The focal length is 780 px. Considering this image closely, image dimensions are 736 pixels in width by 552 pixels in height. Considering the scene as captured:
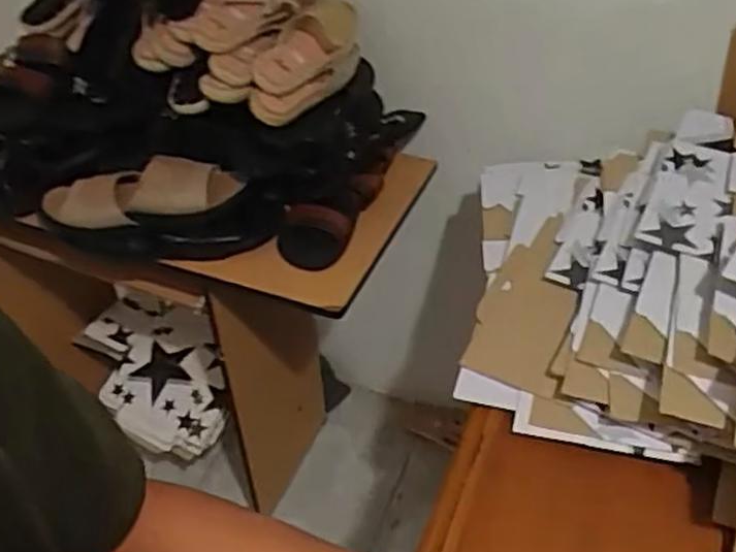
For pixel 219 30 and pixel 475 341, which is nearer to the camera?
pixel 475 341

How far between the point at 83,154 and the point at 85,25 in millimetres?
200

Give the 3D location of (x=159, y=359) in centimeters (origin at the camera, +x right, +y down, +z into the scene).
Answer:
(-44.3, 17.8, 168.1)

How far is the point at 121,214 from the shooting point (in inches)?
45.42

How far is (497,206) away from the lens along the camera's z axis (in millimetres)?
1167

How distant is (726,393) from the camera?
0.784 m

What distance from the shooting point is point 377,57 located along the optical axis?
168.8 centimetres

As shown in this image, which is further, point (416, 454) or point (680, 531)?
point (416, 454)

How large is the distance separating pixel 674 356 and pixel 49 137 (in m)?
1.028

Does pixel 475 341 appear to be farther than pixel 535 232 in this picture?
No

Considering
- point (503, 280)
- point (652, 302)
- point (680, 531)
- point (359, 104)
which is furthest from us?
point (359, 104)

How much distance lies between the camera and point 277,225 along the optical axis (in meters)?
1.178

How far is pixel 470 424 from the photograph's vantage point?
924 mm

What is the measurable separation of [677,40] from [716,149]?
0.349m

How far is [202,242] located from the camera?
115.1 cm

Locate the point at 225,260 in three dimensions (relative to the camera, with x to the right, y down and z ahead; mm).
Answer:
(-207, -23, 1147)

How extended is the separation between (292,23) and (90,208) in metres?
0.405

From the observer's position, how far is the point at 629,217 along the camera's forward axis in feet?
3.354

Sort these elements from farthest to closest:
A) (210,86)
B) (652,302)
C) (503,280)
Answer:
(210,86) → (503,280) → (652,302)

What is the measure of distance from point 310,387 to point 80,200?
27.73 inches

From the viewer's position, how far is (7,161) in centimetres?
133.0

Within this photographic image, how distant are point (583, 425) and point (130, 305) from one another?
48.13 inches

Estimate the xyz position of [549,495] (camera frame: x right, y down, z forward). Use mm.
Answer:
(207, 250, 877)
